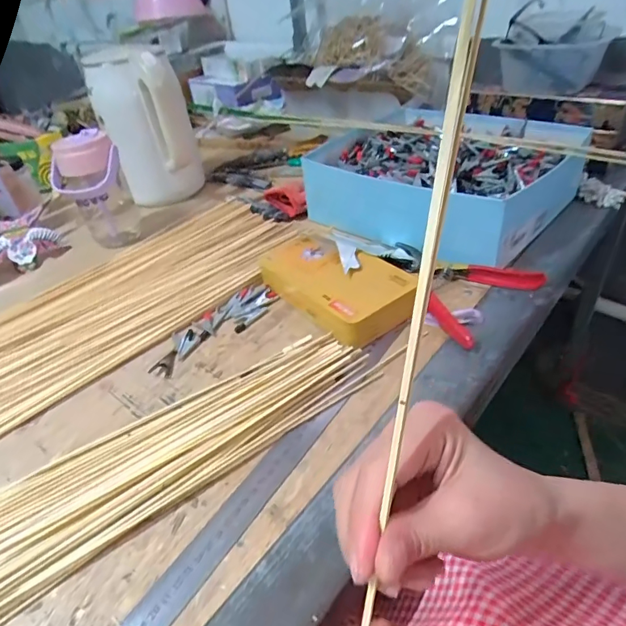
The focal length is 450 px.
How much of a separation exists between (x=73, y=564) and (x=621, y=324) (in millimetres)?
1112

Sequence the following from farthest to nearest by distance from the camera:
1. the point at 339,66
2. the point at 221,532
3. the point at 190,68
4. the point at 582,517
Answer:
the point at 190,68
the point at 339,66
the point at 221,532
the point at 582,517

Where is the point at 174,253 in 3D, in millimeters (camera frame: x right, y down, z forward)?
(-194, -83, 625)

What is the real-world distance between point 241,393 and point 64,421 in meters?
0.178

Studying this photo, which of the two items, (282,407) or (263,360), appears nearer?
(282,407)

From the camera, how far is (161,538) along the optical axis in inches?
13.05

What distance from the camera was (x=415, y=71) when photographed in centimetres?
91.8

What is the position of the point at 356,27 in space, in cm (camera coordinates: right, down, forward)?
(8.8, -58.0, 90.6)

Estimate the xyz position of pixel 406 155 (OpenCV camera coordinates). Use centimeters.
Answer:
(14.0, -23.5, 66.3)

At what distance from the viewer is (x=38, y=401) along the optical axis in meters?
0.448

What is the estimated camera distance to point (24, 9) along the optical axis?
6.923 feet

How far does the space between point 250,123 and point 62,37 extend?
62.93 inches

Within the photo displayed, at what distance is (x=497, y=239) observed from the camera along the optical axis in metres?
0.523

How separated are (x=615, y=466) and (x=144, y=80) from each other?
1360 millimetres

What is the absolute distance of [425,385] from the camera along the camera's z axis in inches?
16.55

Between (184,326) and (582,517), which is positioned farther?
(184,326)

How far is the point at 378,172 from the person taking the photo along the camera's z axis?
24.03 inches

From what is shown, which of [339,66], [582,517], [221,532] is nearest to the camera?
[582,517]

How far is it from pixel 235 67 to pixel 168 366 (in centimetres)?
100.9

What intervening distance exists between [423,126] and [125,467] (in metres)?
0.612

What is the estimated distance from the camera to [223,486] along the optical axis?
0.360m

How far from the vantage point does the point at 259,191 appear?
0.794m

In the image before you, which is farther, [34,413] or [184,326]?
[184,326]
